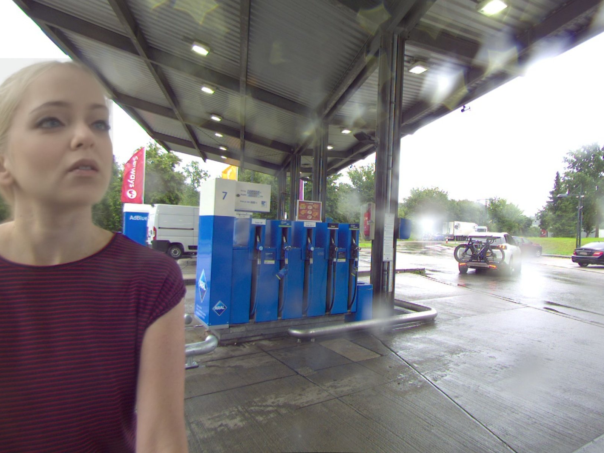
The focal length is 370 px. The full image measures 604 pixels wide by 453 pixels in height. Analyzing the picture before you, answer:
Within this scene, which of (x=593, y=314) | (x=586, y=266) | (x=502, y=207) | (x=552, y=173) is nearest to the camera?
(x=593, y=314)

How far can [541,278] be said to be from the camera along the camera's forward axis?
1129 cm

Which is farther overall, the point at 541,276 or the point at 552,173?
the point at 552,173

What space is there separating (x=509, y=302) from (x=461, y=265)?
18.1 feet

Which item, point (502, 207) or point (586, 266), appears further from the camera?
point (502, 207)

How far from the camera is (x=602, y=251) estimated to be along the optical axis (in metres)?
18.2

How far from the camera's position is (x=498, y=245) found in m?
12.5

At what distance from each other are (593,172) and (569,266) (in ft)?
133

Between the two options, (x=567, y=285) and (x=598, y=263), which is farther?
(x=598, y=263)

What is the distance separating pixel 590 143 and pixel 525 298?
52.7 metres

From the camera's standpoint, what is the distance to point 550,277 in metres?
11.5

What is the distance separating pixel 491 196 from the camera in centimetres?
7403

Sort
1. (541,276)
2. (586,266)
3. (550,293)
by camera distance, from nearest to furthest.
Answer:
(550,293), (541,276), (586,266)

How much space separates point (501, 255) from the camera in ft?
40.8

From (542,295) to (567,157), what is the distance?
52.9 m

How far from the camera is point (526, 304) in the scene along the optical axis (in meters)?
7.18

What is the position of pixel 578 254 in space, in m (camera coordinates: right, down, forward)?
(16.13, 1.46, 19.06)

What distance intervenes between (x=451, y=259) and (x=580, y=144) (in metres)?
47.5

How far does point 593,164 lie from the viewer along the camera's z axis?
44484 mm

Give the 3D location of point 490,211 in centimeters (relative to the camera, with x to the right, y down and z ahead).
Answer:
(4290, -307, 7413)

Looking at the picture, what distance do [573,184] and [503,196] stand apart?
2828cm

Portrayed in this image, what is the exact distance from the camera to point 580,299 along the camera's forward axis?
790cm

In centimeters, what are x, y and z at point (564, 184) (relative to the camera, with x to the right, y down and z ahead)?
(3744, -544, 4681)
